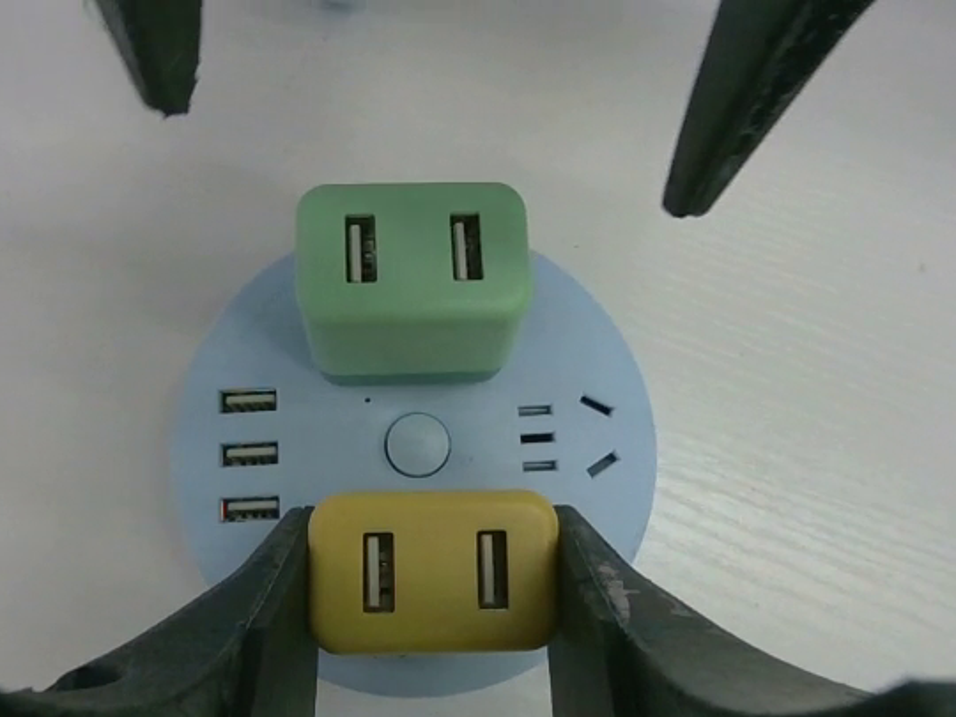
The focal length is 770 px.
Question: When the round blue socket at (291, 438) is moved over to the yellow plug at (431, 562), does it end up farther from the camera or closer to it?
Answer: closer

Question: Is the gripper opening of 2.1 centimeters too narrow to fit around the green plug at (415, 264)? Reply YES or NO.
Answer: YES.

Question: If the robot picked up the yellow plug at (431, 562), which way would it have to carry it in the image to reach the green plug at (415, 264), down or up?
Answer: up

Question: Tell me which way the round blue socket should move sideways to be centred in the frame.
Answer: right

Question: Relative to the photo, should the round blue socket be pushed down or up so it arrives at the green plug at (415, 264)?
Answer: up

